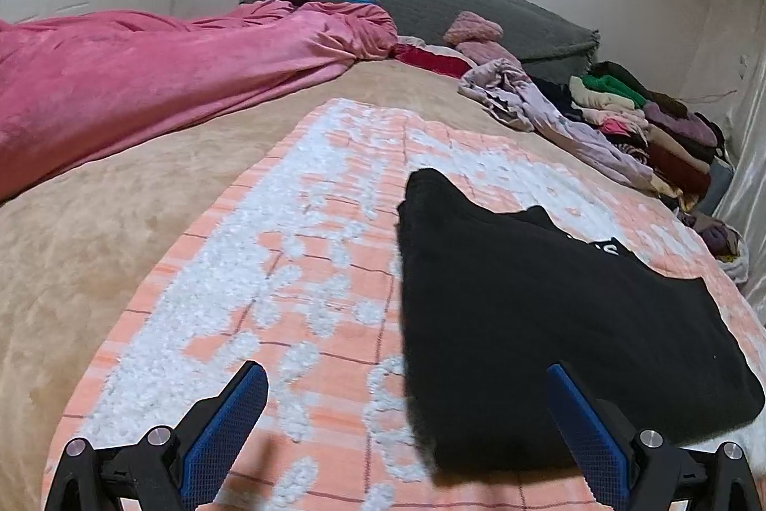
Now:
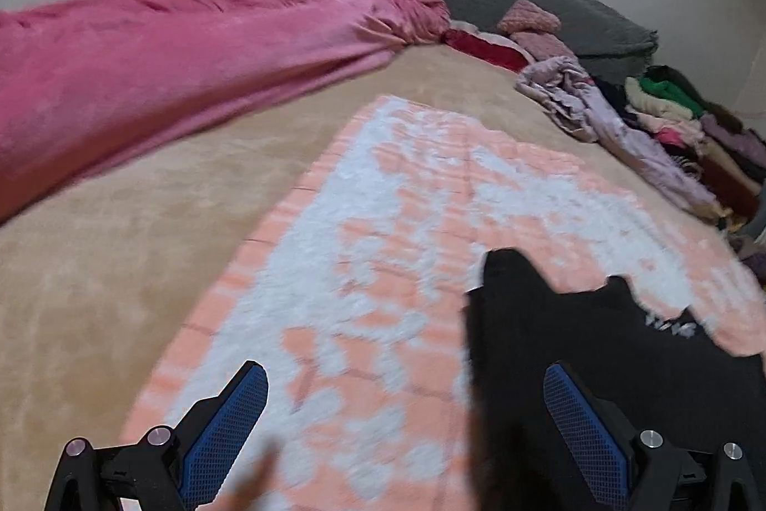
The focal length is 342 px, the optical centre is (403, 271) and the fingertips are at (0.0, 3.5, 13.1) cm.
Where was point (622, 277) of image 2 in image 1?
[542, 207]
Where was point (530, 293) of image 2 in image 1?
[444, 199]
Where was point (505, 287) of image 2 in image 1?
[423, 192]
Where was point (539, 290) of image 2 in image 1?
[453, 198]
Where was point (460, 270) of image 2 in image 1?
[394, 201]
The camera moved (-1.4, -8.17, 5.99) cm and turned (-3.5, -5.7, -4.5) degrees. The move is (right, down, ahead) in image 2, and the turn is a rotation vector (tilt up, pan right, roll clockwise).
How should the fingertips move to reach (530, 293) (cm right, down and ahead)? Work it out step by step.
In image 1: (444, 199)
Lens distortion: small
Corrected for the turn = (444, 199) rotated by (3.5, 5.7, 4.5) degrees = (486, 180)
Parallax in y = 180 - 293 = -113 px
Pixels from centre = 180 - 271 = -91 px
Depth = (focal length * move down - pixels from centre * move ahead) / parallax = (342 * (-8.17) - (-91) * 5.99) / (-113) = (-2794.14 - (-545.09)) / (-113) = -2249.05 / (-113) = 19.9 cm
Right of the camera ≈ 7.7 cm
Down from the camera ≈ 1.3 cm
Offset = (right, down, depth) - fingertips = (7.7, 1.3, 19.9) - (0.0, 3.5, 13.1) = (7.7, -2.2, 6.8) cm
If I closed now, would that point be between the fingertips? no
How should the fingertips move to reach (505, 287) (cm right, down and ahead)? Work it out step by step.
In image 1: (423, 192)
Lens distortion: small
Corrected for the turn = (423, 192) rotated by (3.5, 5.7, 4.5) degrees = (465, 172)
Parallax in y = 172 - 287 = -115 px
Pixels from centre = 172 - 271 = -99 px
Depth = (focal length * move down - pixels from centre * move ahead) / parallax = (342 * (-8.17) - (-99) * 5.99) / (-115) = (-2794.14 - (-593.01)) / (-115) = -2201.13 / (-115) = 19.1 cm
Right of the camera ≈ 5.9 cm
Down from the camera ≈ 0.9 cm
Offset = (right, down, depth) - fingertips = (5.9, 0.9, 19.1) - (0.0, 3.5, 13.1) = (5.9, -2.6, 6.0) cm
If I closed now, would that point be between the fingertips? no
